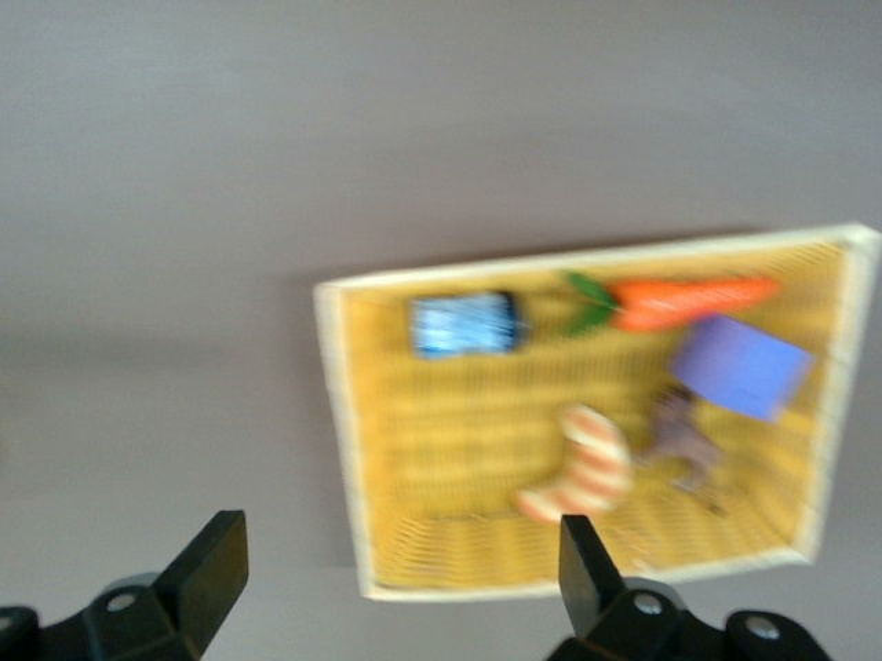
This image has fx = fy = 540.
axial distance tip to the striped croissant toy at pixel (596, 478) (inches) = 10.9
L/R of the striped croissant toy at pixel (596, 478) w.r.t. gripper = right
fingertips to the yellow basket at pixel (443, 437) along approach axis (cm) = 29.5
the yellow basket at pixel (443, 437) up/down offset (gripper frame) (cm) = down 6.6
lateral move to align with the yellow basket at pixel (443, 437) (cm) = right 1.2
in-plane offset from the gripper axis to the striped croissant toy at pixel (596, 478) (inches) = right 5.6; down 3.8
